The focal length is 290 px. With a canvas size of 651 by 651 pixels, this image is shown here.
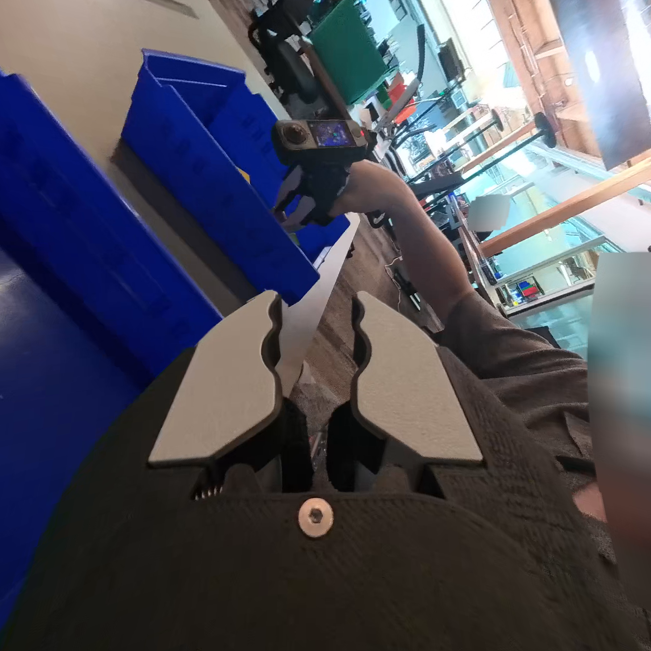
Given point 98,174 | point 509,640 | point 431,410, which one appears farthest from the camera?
point 98,174

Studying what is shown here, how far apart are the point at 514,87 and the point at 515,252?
2.833 meters

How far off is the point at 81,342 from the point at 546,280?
574.7 cm

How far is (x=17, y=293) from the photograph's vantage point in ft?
0.679

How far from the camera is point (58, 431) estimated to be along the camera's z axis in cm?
19.8

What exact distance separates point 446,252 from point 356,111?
74.03 inches

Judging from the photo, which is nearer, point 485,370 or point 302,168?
point 302,168

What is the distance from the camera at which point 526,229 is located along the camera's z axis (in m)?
3.872

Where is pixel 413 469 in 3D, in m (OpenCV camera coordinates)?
(0.019, 0.031, 0.065)

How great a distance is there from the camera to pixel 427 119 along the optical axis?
476.3 centimetres

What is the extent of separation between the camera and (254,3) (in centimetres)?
334.9

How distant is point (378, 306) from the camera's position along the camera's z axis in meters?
0.114

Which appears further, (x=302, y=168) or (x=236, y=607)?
(x=302, y=168)

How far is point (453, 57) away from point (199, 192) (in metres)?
2.832

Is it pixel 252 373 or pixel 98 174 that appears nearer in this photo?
pixel 252 373

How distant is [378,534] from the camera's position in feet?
0.160

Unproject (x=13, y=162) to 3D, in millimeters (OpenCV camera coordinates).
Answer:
(-215, -113, 192)

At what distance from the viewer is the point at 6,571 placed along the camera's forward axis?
0.162m

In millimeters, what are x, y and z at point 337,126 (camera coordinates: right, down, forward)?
(14, -234, 334)

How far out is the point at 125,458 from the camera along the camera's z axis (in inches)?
2.45

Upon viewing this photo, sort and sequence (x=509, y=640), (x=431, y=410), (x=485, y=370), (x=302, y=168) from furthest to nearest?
(x=485, y=370), (x=302, y=168), (x=431, y=410), (x=509, y=640)

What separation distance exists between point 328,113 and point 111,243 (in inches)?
77.64

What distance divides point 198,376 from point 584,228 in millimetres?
6442
